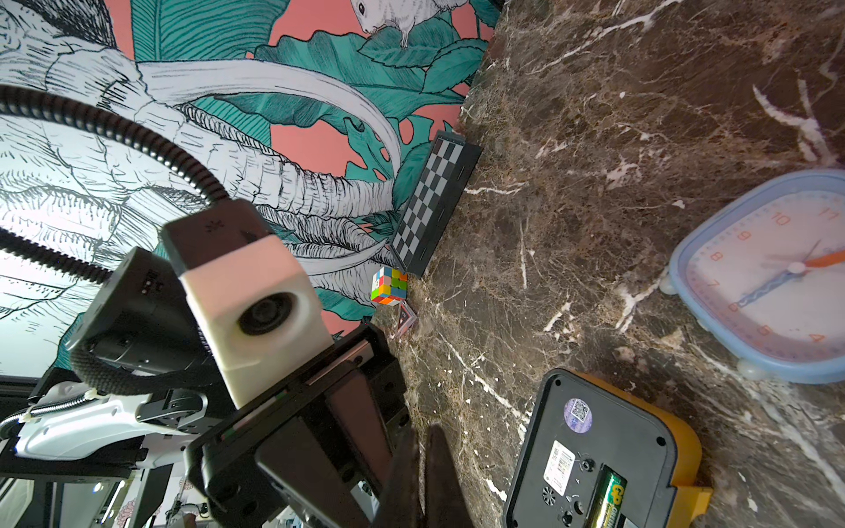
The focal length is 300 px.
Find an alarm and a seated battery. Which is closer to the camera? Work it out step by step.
Alarm: pixel (755, 273), depth ≈ 16.9 cm
Seated battery: pixel (608, 463), depth ≈ 20.9 cm
Compare the depths: 16.9 < 20.9
Closer: alarm
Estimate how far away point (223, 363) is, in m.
0.094
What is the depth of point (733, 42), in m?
0.234
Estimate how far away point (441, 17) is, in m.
0.574
